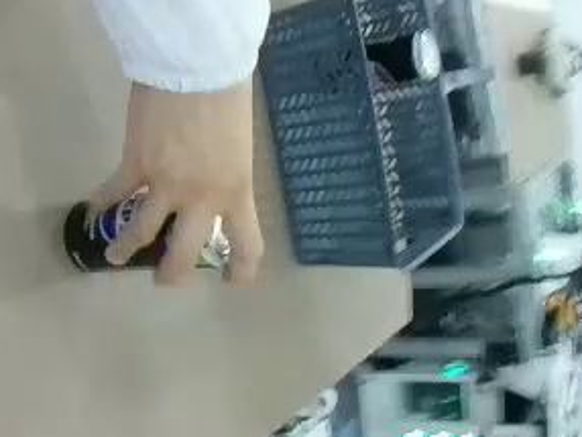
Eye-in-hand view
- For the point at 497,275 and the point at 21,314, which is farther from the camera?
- The point at 497,275
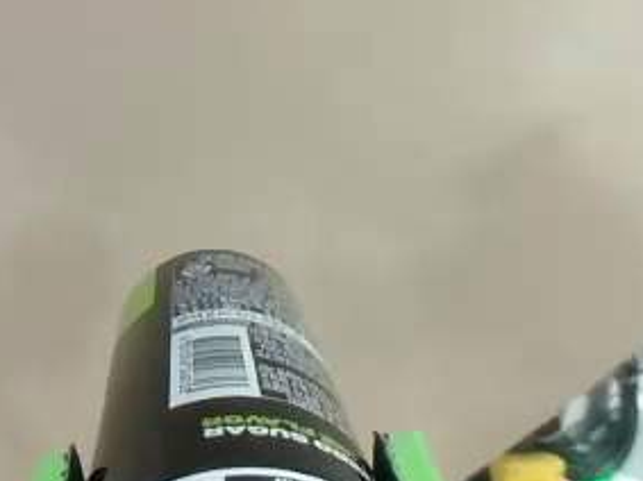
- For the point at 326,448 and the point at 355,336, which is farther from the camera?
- The point at 355,336
